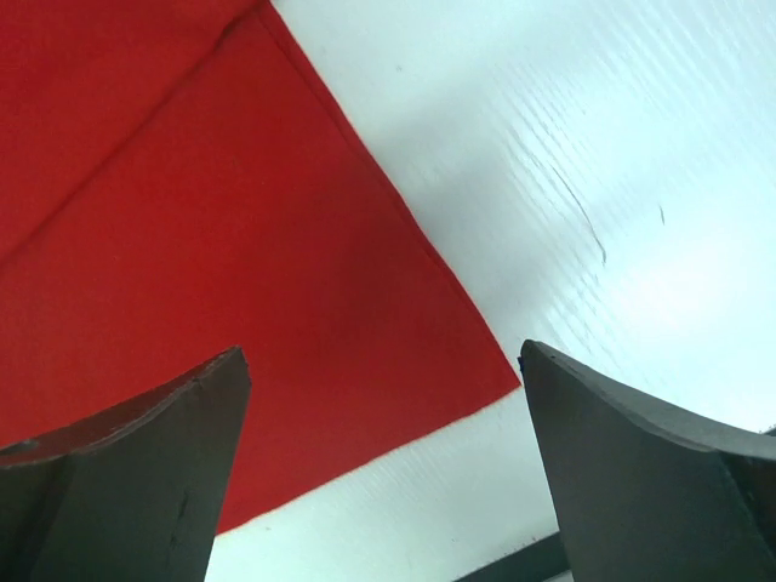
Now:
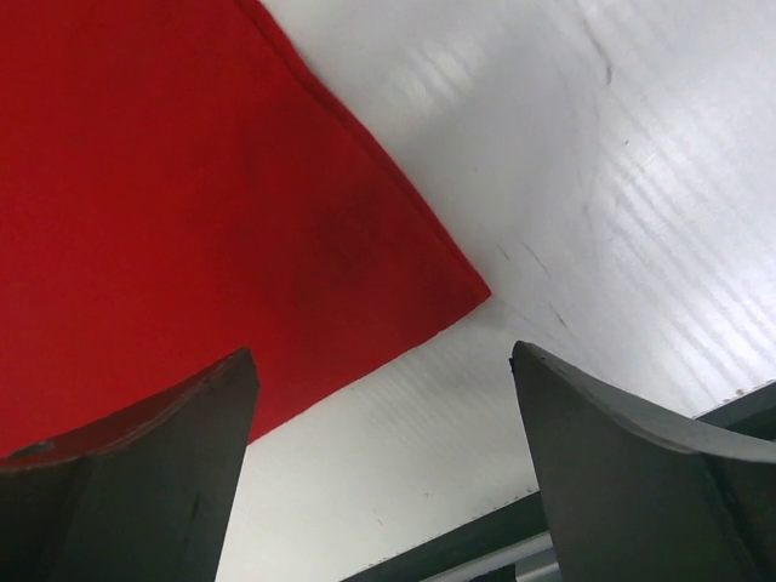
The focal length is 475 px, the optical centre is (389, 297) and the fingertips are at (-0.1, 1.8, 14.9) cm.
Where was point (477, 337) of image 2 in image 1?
[511, 418]
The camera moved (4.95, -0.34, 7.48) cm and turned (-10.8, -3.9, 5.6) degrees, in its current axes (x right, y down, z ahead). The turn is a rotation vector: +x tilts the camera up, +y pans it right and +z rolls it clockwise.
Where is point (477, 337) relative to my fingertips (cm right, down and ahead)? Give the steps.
Match in image 1: (511, 418)
Lens distortion: small
With the camera's turn undone = (511, 418) rotated by (10.8, 3.9, -5.6) degrees = (549, 314)
Disparity in x = 549 - 477 = 72 px
Pixels from centre = 549 - 389 = 160 px
Depth = (focal length * move right - pixels from centre * move ahead) / disparity = (475 * 4.95 - 160 * 7.48) / 72 = (2351.25 - 1196.8) / 72 = 1154.45 / 72 = 16.0 cm
Right of the camera = (x - centre x) * depth / focal length = (477 - 389) * 16.0 / 475 = 3.0 cm
Down from the camera = (y - centre y) * depth / focal length = (337 - 297) * 16.0 / 475 = 1.3 cm
Offset = (right, down, depth) - fingertips = (3.0, 1.3, 16.0) - (-0.1, 1.8, 14.9) = (3.1, -0.5, 1.1) cm
If I closed now, would that point be between the fingertips? maybe
